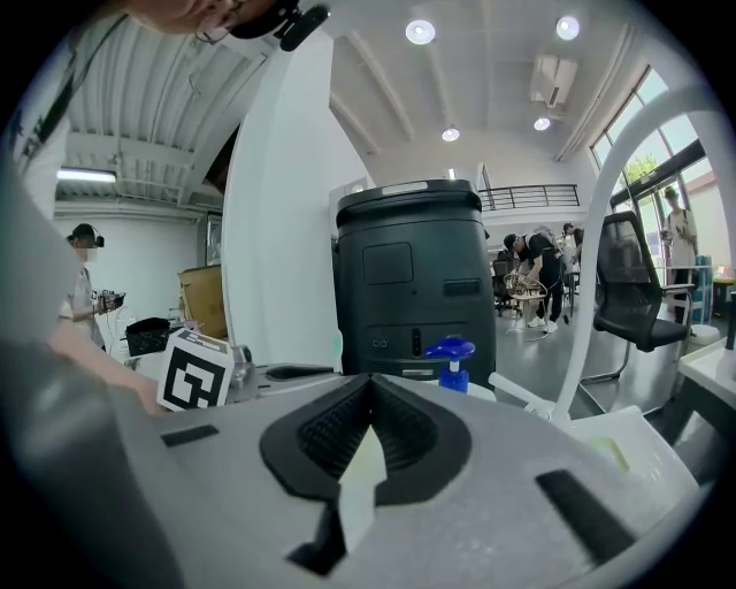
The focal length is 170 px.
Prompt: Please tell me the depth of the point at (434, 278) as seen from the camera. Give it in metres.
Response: around 0.503 metres

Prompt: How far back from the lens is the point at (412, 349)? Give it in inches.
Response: around 20.7 inches

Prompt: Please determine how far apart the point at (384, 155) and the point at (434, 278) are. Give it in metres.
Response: around 7.169 metres

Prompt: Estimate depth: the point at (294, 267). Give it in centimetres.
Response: around 40.7 centimetres

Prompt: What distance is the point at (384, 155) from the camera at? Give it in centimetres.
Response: around 560.8 centimetres

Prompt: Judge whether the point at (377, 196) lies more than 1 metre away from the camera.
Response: no

